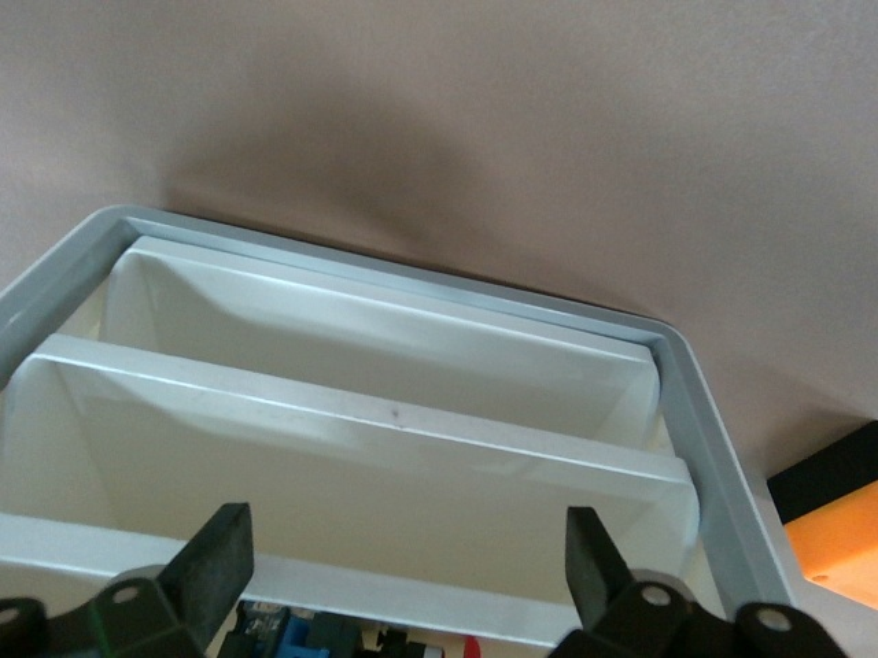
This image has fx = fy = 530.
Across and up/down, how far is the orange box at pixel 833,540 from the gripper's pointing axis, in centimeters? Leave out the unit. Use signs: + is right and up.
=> (22.7, -6.3)
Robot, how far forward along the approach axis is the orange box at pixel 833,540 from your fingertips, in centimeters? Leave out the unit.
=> 12.4
